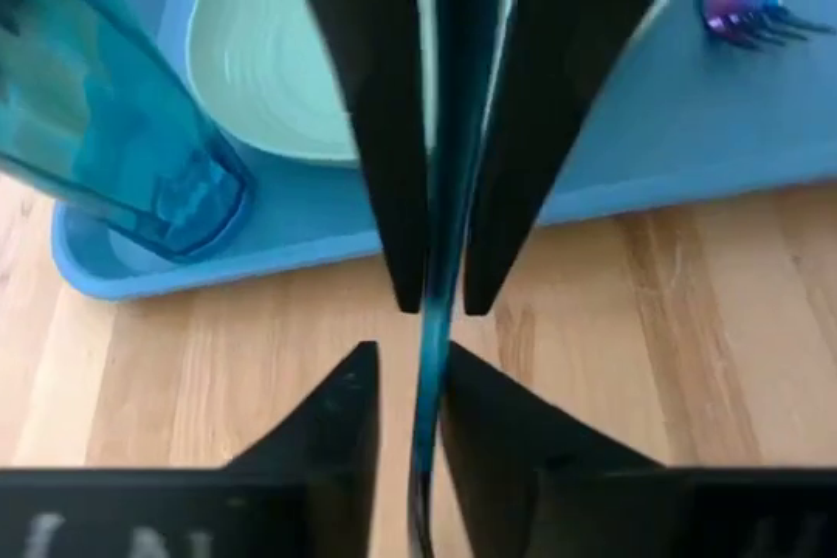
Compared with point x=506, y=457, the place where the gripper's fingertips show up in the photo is higher.
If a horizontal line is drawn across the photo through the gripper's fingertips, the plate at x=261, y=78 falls above it.
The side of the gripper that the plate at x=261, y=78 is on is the left.
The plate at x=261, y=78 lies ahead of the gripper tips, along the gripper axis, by 18.8 cm.
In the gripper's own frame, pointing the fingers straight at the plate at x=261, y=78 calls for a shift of 6.3 cm to the left and 6.7 cm up.
